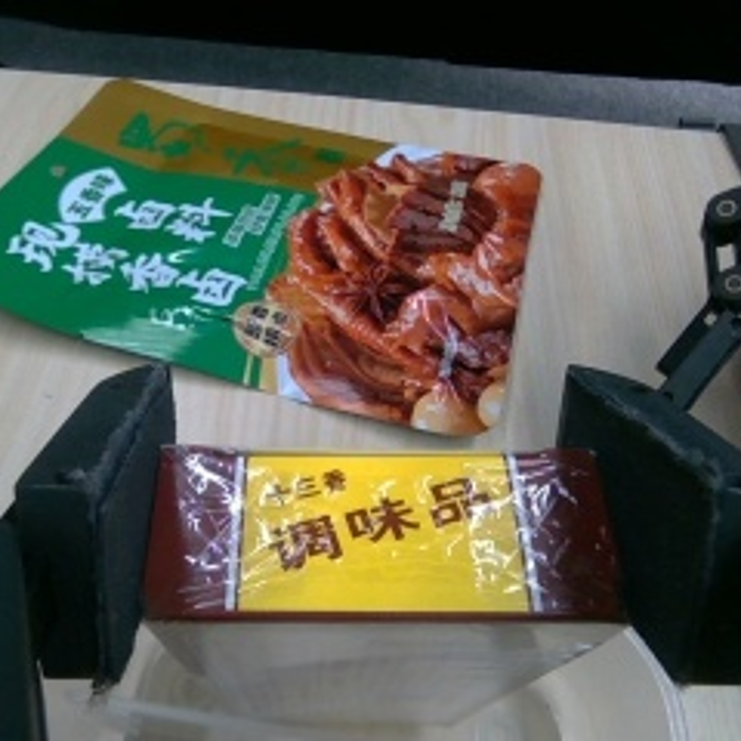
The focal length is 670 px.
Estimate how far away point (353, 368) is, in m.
0.253
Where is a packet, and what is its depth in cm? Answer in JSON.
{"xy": [282, 254], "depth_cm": 28.5}
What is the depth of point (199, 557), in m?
0.083
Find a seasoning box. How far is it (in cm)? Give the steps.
Location: (378, 585)
Edges: (146, 584), (618, 588)
Apparent size = √((618 - 146)² + (588 - 584)²) = 472 px
Actual size ≈ 5.8 cm
Depth = focal length · actual size / apparent size = 670 · 5.8 / 472 = 8.2 cm
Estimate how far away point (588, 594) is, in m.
0.082
